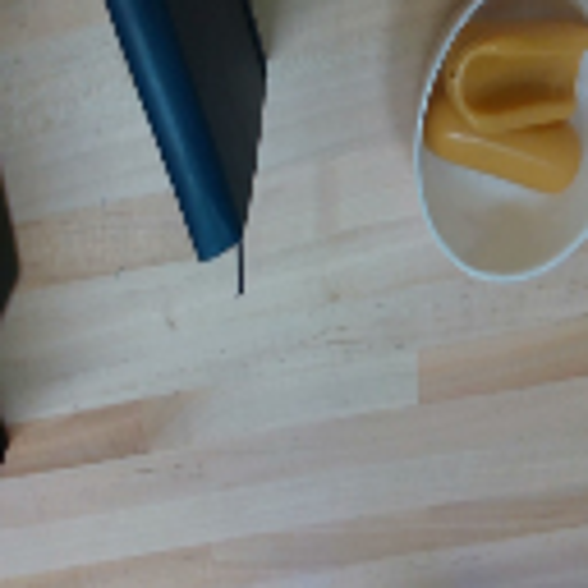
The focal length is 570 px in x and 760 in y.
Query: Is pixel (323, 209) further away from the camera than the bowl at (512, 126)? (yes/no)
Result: Yes
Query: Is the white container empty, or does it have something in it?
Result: Has something in it
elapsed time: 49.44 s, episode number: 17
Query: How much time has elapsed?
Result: The elapsed time is 49.44 s.
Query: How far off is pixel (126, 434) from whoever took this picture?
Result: 15.8 inches
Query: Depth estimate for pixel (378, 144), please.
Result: 13.2 inches
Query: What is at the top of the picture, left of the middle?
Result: It is a long object with a smooth dark blue side and a black side, with a thin dark strip sticking out of its lower end.
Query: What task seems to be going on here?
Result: Possibly handling objects on a tabletop
